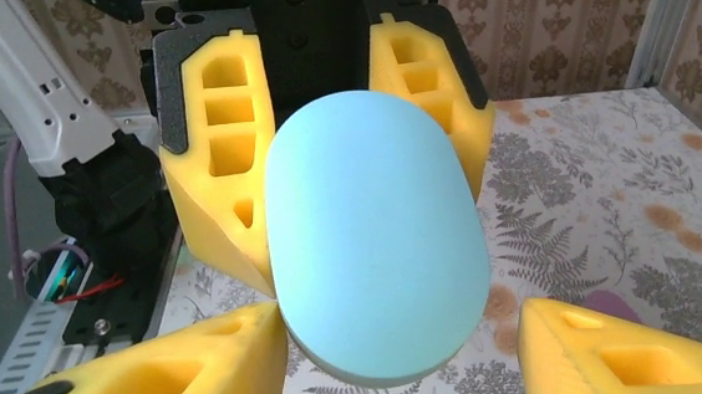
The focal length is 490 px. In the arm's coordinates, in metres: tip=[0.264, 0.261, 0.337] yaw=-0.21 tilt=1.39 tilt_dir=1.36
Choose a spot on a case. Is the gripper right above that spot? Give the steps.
Case: at (376, 239)
Spot straight below the gripper: (404, 323)
Gap right in the picture ~ -0.005 m
Gap up in the picture ~ 0.004 m
Picture right, in the arm's axes = (cos(yaw), sin(yaw)) = (cos(-0.21), sin(-0.21)) = (0.978, -0.208)
Picture up, in the arm's axes = (-sin(yaw), cos(yaw)) = (0.208, 0.978)
Move = gap right * picture right + gap up * picture up = -0.005 * (0.978, -0.208) + 0.004 * (0.208, 0.978) = (-0.004, 0.005) m
Target = tip + move = (0.264, 0.261) + (-0.004, 0.005) = (0.260, 0.266) m
Length of the move = sqrt((-0.004)**2 + 0.005**2) = 0.006 m
Lined up (within 0.02 m)? 0.006 < 0.02, so yes
